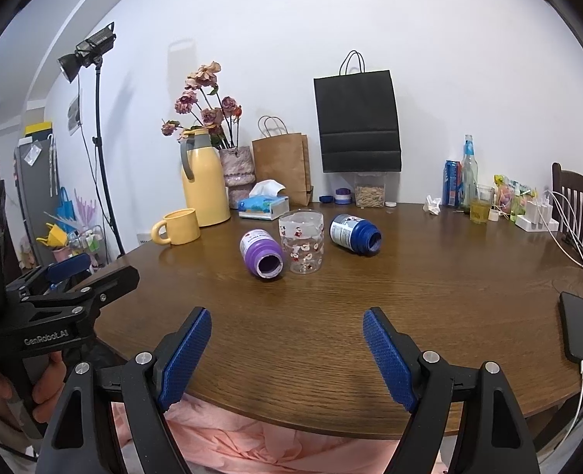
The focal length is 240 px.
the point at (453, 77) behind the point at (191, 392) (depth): 371 millimeters
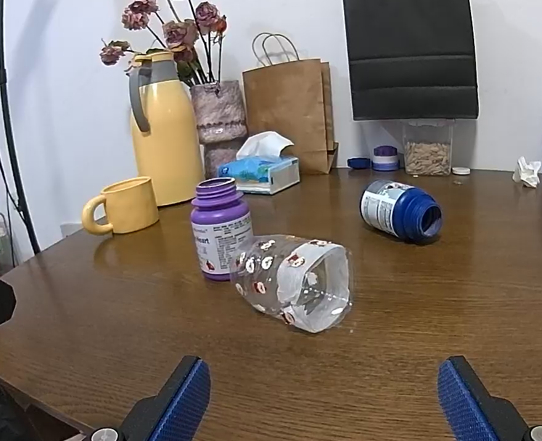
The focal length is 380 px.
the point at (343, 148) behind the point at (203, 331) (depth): 584 millimeters
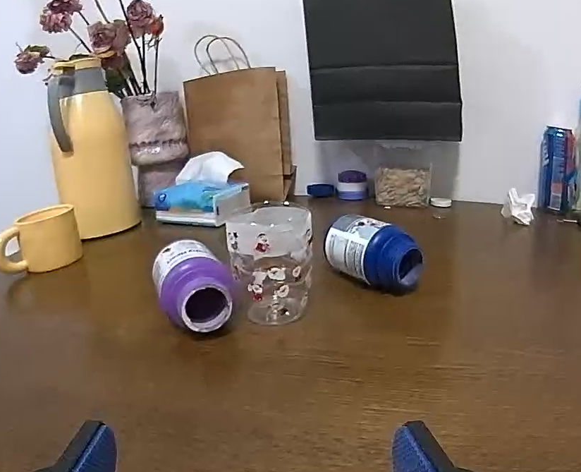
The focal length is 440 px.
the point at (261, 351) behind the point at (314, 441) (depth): 98 millimeters
